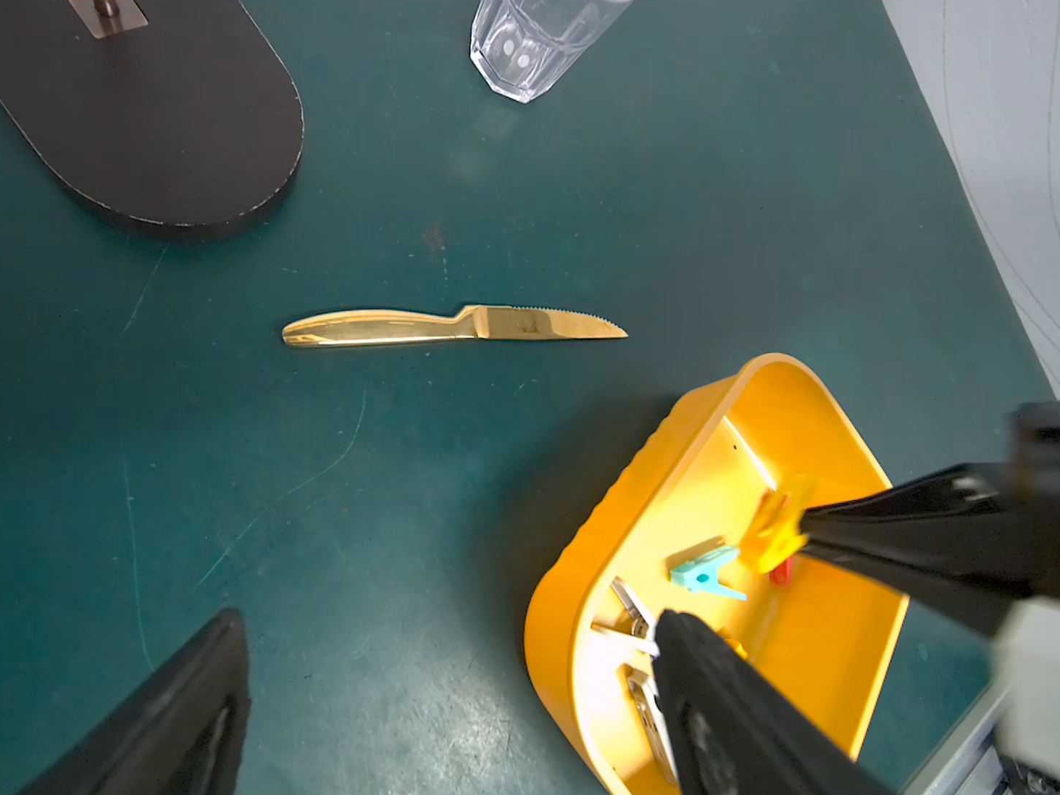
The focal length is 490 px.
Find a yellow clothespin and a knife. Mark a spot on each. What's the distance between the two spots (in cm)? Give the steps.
Yellow clothespin: pixel (773, 539), depth: about 31.3 cm
Knife: pixel (483, 322), depth: about 28.7 cm
Gap across the image: about 22.8 cm
Depth gap = 31.3 - 28.7 = 2.6 cm
Distance = sqrt(gap across the image^2 + depth gap^2) = sqrt(22.8^2 + 2.6^2) = 22.9 cm
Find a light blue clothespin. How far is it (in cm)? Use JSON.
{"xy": [695, 575], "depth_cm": 29.3}
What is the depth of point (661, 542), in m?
0.30
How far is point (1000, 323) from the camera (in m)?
0.54
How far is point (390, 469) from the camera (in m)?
0.25
